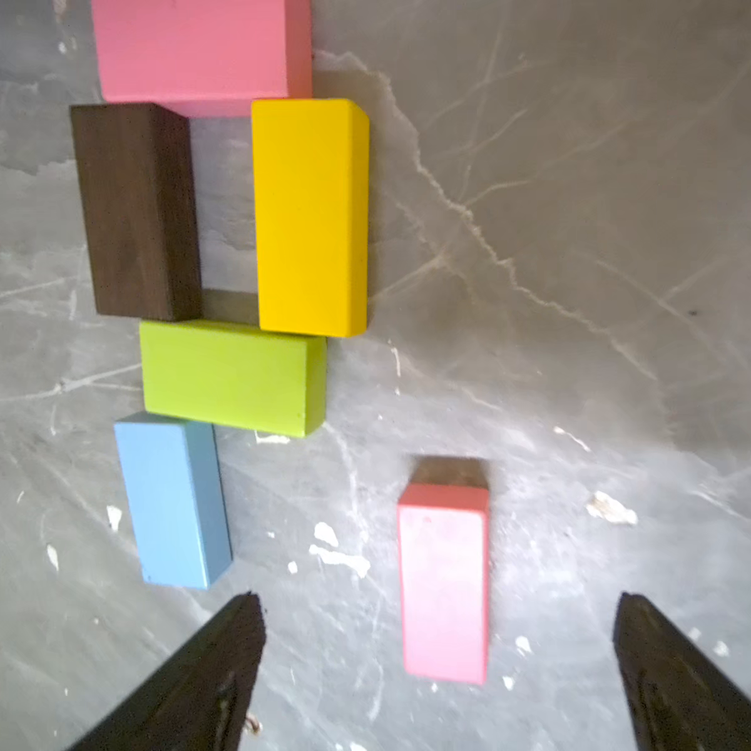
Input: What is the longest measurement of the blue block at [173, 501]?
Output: About 0.062m, I think.
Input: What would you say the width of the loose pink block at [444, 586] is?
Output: 0.028m wide.
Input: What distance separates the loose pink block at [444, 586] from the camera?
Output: Roughly 0.137m.
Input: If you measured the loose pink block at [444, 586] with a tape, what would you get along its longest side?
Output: Roughly 0.063m at its longest.
